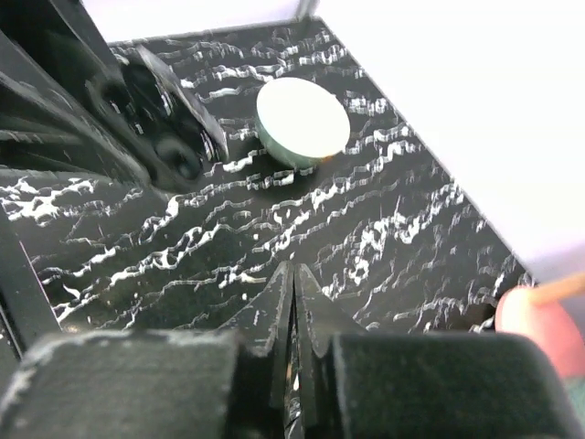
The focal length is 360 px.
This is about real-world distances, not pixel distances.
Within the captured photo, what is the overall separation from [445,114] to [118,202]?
0.600 meters

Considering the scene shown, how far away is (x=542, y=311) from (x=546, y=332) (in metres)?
0.036

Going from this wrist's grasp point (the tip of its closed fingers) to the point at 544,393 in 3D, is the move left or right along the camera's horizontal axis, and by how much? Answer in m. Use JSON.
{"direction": "right", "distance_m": 0.024}

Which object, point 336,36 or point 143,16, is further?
point 336,36

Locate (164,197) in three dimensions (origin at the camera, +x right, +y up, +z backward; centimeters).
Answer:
(-18.4, 3.7, -49.9)

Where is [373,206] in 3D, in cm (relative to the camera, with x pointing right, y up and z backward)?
(13.5, 3.0, -62.5)

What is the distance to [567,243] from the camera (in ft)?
2.020

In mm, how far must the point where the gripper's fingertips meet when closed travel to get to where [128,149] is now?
99

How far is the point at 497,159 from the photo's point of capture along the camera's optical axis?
649mm

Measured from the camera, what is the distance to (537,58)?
540 mm

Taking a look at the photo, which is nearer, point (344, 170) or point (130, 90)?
point (130, 90)

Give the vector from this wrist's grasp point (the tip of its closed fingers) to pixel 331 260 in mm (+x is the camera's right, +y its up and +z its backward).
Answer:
(55, -36, -396)

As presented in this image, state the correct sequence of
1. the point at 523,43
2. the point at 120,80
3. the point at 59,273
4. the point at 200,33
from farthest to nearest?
the point at 200,33 > the point at 523,43 > the point at 59,273 > the point at 120,80

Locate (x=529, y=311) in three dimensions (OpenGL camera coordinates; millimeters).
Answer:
(392, -148, -595)

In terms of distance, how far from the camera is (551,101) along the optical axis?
548mm

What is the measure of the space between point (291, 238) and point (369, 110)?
0.364 metres

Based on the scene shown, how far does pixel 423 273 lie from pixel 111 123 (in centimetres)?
53.8

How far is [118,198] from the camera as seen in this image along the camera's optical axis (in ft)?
1.561

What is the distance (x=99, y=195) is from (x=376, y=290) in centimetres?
41.5

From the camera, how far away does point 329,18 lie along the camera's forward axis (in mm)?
819

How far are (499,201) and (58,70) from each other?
0.716m

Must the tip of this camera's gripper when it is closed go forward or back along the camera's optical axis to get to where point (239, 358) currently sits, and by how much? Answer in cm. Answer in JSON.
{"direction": "back", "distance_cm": 11.0}

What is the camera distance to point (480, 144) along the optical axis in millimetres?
664

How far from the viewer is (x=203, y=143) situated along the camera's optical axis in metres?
0.186

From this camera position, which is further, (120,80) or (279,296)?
(120,80)

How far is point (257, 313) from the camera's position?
9.2 centimetres

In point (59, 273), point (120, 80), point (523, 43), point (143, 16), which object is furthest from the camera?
point (143, 16)
